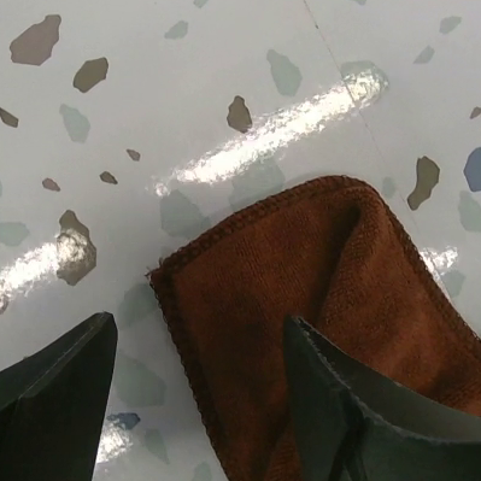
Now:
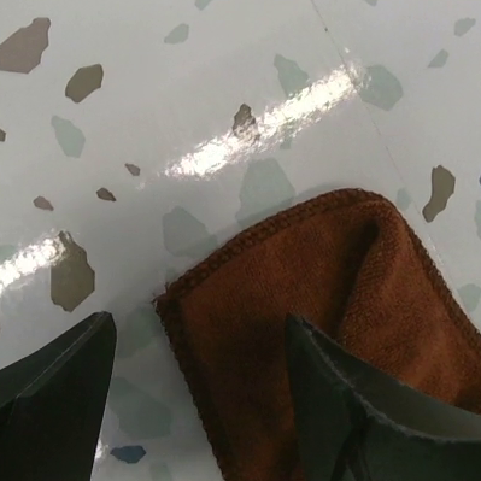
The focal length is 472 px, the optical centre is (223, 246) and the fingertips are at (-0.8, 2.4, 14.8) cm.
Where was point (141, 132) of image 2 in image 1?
[142, 120]
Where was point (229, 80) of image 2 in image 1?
[225, 73]
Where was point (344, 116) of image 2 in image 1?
[332, 108]
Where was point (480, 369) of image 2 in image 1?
[460, 351]
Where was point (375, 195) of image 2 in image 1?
[359, 182]
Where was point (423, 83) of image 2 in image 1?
[409, 78]
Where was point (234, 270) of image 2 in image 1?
[225, 250]
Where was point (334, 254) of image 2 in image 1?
[320, 238]
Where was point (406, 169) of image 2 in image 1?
[392, 159]
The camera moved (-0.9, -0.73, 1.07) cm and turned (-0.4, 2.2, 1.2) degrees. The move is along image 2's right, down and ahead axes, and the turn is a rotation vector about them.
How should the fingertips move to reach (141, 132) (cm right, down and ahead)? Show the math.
Same point in image 1: (142, 120)
Lens distortion: small
Corrected for the turn = (142, 120) rotated by (0.4, -2.2, -1.2) degrees = (120, 117)
Shift in x = 120 - 141 = -21 px
Pixels from centre = 120 - 223 = -103 px
Depth = (focal length · move right - pixels from centre · move ahead) / shift = (472 · (-0.9) - (-103) · 1.07) / (-21) = (-424.8 - (-110.21)) / (-21) = -314.59 / (-21) = 15.0 cm
Right of the camera = (x - centre x) · depth / focal length = (141 - 223) · 15.0 / 472 = -2.6 cm
Down from the camera = (y - centre y) · depth / focal length = (132 - 246) · 15.0 / 472 = -3.6 cm
From the fingertips = (right, down, depth) - fingertips = (-2.6, -3.6, 15.0) - (-0.8, 2.4, 14.8) = (-1.8, -6.0, 0.2) cm
Between the fingers? no
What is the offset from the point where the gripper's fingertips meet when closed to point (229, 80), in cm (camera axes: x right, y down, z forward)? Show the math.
Same point in image 1: (225, 73)
Lens distortion: small
Corrected for the turn = (225, 73) rotated by (0.4, -2.2, -1.2) degrees = (203, 69)
Shift in x = 203 - 229 = -26 px
Pixels from centre = 203 - 223 = -20 px
Depth = (focal length · move right - pixels from centre · move ahead) / shift = (472 · (-0.9) - (-20) · 1.07) / (-26) = (-424.8 - (-21.4)) / (-26) = -403.4 / (-26) = 15.5 cm
Right of the camera = (x - centre x) · depth / focal length = (229 - 223) · 15.5 / 472 = 0.2 cm
Down from the camera = (y - centre y) · depth / focal length = (80 - 246) · 15.5 / 472 = -5.5 cm
From the fingertips = (right, down, depth) - fingertips = (0.2, -5.5, 15.5) - (-0.8, 2.4, 14.8) = (1.0, -7.9, 0.7) cm
Between the fingers? no
